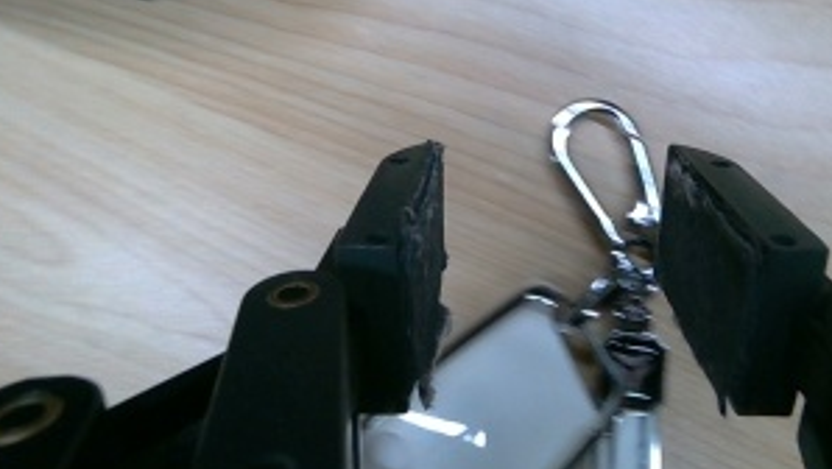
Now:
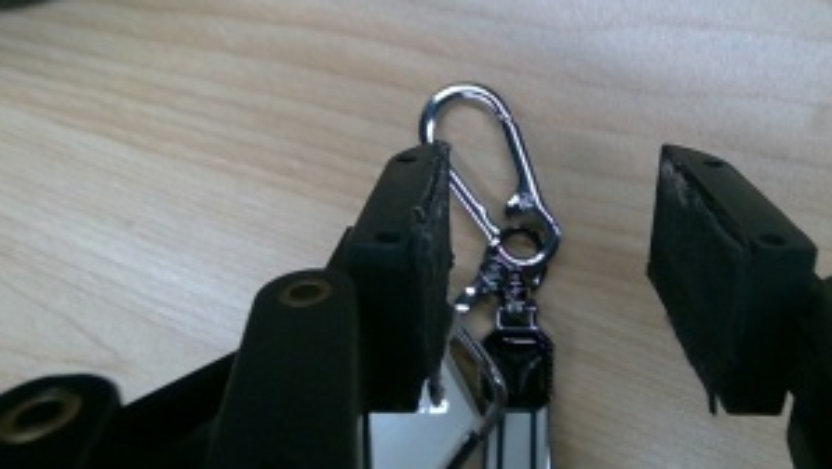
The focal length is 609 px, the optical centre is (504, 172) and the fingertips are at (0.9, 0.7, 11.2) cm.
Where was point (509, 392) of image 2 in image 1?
[624, 395]
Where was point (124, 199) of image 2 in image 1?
[258, 183]
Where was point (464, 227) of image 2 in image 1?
[588, 238]
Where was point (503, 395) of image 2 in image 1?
[618, 398]
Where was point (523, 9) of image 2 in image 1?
[650, 35]
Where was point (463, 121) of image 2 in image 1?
[592, 137]
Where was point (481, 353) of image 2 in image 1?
[603, 357]
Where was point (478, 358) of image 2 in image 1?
[600, 362]
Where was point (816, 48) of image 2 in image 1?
out of view
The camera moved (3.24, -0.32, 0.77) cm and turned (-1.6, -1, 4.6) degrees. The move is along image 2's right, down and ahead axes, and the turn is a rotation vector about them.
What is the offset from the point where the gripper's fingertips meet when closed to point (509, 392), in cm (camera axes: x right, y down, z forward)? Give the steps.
Same point in image 1: (624, 395)
Lens distortion: small
Corrected for the turn = (624, 395) rotated by (1.6, 1, -4.6) degrees = (651, 366)
Shift in x = 651 − 509 = 142 px
Pixels from centre = 651 − 504 = 147 px
Depth = (focal length × move right − pixels from centre × move ahead) ÷ shift = (609 × 3.24 − 147 × 0.77) ÷ 142 = (1973.16 − 113.19) ÷ 142 = 1859.97 ÷ 142 = 13.1 cm
Right of the camera = (x − centre x) × depth ÷ focal length = (509 − 504) × 13.1 ÷ 609 = 0.1 cm
Down from the camera = (y − centre y) × depth ÷ focal length = (392 − 172) × 13.1 ÷ 609 = 4.7 cm
From the fingertips = (right, down, depth) − fingertips = (0.1, 4.7, 13.1) − (0.9, 0.7, 11.2) = (-0.8, 4.0, 1.9) cm
If I closed now, would that point be between the fingertips? no
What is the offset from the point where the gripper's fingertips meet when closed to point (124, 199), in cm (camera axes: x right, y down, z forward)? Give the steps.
Same point in image 1: (258, 183)
Lens distortion: small
Corrected for the turn = (258, 183) rotated by (1.6, 1, -4.6) degrees = (271, 185)
Shift in x = 271 − 124 = 147 px
Pixels from centre = 271 − 504 = -233 px
Depth = (focal length × move right − pixels from centre × move ahead) ÷ shift = (609 × 3.24 − (-233) × 0.77) ÷ 147 = (1973.16 − (-179.41)) ÷ 147 = 2152.57 ÷ 147 = 14.6 cm
Right of the camera = (x − centre x) × depth ÷ focal length = (124 − 504) × 14.6 ÷ 609 = -9.1 cm
Down from the camera = (y − centre y) × depth ÷ focal length = (199 − 172) × 14.6 ÷ 609 = 0.6 cm
From the fingertips = (right, down, depth) − fingertips = (-9.1, 0.6, 14.6) − (0.9, 0.7, 11.2) = (-10.0, -0.1, 3.4) cm
If I closed now, would that point be between the fingertips? no
